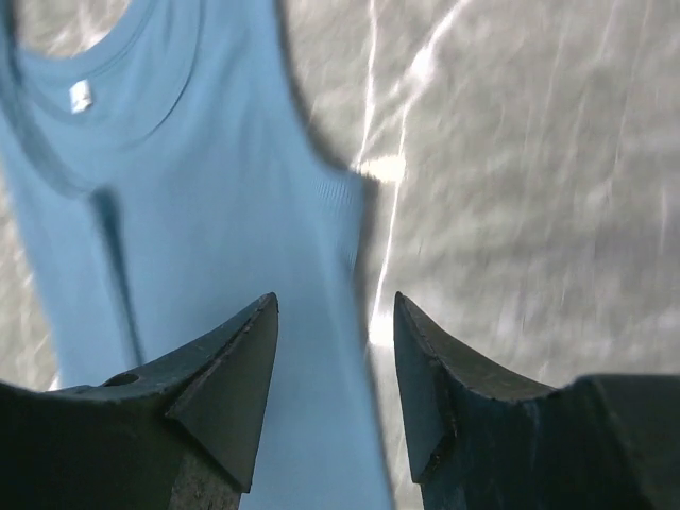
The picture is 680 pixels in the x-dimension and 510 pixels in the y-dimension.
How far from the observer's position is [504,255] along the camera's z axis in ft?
0.687

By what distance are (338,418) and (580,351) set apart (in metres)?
0.143

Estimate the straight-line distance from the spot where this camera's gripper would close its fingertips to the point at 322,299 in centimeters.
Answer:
9.9

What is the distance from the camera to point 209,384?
0.079 meters

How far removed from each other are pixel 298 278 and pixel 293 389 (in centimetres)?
7.3

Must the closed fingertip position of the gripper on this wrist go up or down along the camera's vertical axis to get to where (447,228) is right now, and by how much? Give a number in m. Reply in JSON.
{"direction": "up", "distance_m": 0.031}

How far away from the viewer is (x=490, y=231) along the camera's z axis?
0.210 metres

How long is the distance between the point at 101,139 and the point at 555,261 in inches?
11.50

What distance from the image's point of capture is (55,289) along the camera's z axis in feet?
1.065

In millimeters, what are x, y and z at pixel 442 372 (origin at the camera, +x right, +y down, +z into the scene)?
(18, 23, 79)

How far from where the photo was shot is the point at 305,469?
27.4cm

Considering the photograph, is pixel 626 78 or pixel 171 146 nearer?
pixel 626 78

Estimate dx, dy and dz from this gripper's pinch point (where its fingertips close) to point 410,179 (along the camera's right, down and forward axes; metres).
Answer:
(0.038, -0.057, 0.069)

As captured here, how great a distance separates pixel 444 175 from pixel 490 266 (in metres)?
0.052

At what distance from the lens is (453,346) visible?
0.095 m

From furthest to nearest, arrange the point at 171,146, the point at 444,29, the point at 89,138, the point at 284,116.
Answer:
the point at 89,138, the point at 171,146, the point at 284,116, the point at 444,29

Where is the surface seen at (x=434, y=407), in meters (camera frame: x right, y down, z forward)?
(0.015, 0.028, 0.074)

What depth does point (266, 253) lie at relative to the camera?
0.255 m

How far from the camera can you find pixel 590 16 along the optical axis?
0.591 feet

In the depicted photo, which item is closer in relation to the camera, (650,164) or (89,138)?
(650,164)

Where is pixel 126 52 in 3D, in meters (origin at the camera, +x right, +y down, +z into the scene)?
(-0.141, -0.127, 0.262)

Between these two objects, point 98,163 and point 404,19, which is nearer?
point 404,19

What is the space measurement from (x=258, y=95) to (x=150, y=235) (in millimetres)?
123

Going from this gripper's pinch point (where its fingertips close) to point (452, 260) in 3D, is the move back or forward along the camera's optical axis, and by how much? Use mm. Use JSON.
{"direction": "forward", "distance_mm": 69}

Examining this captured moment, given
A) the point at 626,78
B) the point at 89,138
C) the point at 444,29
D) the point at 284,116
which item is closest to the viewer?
the point at 626,78

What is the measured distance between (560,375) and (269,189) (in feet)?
0.614

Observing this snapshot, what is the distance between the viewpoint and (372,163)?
22.3 centimetres
